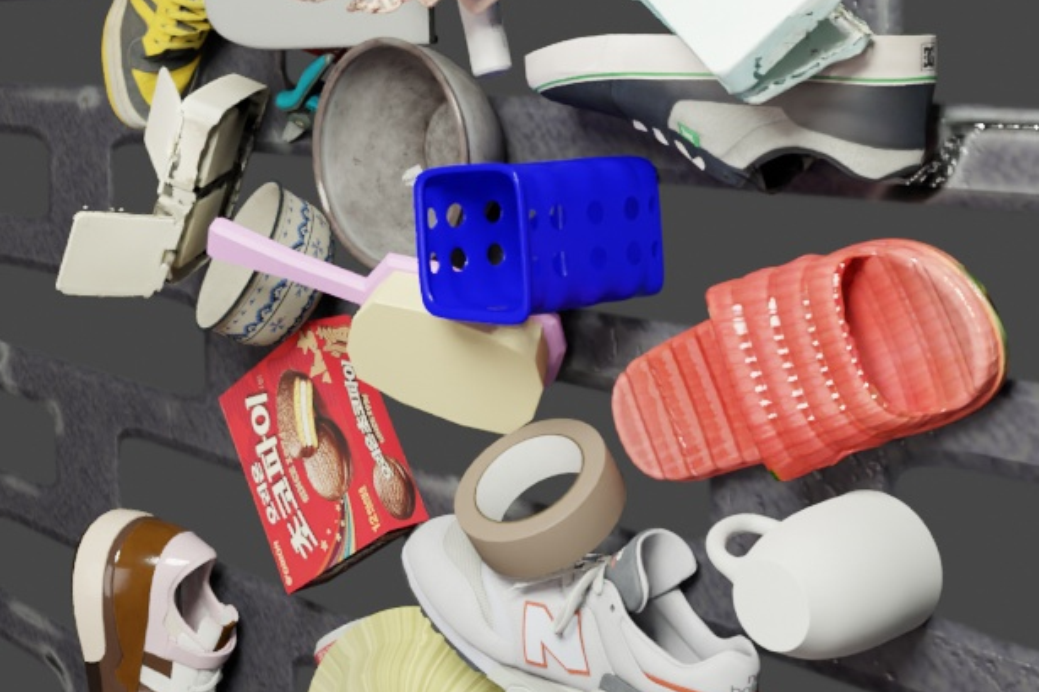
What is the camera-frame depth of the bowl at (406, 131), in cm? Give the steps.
Edges: (374, 39), (374, 266)
True span across the view ≈ 14.2 cm
Apparent span = 266 − 39 = 227 px
Focal length ≈ 1550 px
Depth = focal length × true span ÷ apparent span = 1550 × 14.2 ÷ 227 = 97.0 cm
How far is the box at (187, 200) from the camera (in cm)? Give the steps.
Edges: (219, 77), (116, 298)
True span across the view ≈ 17.2 cm
Apparent span = √((219 − 116)² + (298 − 77)²) = 244 px
Depth = focal length × true span ÷ apparent span = 1550 × 17.2 ÷ 244 = 109.3 cm
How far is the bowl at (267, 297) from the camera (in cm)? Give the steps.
Edges: (304, 200), (233, 340)
True span across the view ≈ 10.9 cm
Apparent span = √((304 − 233)² + (340 − 200)²) = 157 px
Depth = focal length × true span ÷ apparent span = 1550 × 10.9 ÷ 157 = 107.6 cm
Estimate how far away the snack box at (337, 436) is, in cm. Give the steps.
Edges: (284, 338), (369, 555)
True span across the view ≈ 16.4 cm
Apparent span = √((369 − 284)² + (555 − 338)²) = 233 px
Depth = focal length × true span ÷ apparent span = 1550 × 16.4 ÷ 233 = 109.1 cm
